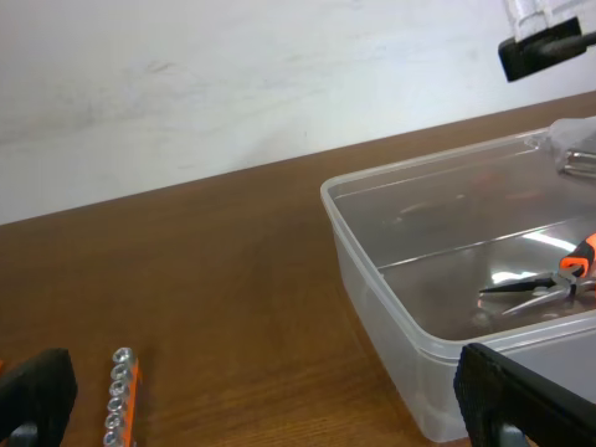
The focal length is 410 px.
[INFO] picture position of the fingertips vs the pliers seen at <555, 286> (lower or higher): Lower.
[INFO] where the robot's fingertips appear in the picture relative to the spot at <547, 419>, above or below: Above.
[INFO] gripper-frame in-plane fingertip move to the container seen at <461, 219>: Right: 173 mm, then down: 82 mm.
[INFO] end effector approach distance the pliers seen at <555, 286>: 188 mm.
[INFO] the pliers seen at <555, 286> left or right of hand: Right.
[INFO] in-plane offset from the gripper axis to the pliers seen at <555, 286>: Right: 224 mm, then down: 108 mm.
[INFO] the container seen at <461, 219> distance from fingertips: 318 mm.
